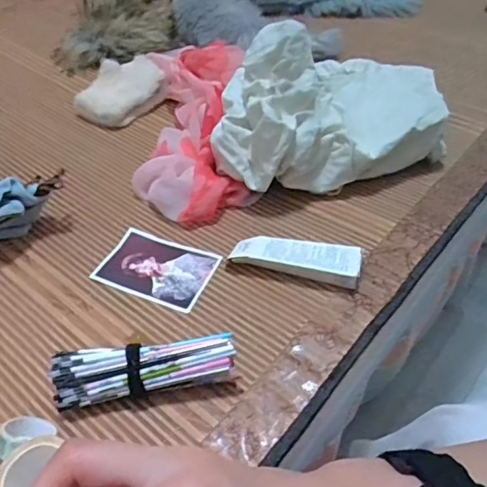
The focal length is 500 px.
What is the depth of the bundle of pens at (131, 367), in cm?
38.3
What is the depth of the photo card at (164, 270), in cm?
48.7
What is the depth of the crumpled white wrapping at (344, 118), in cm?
58.3
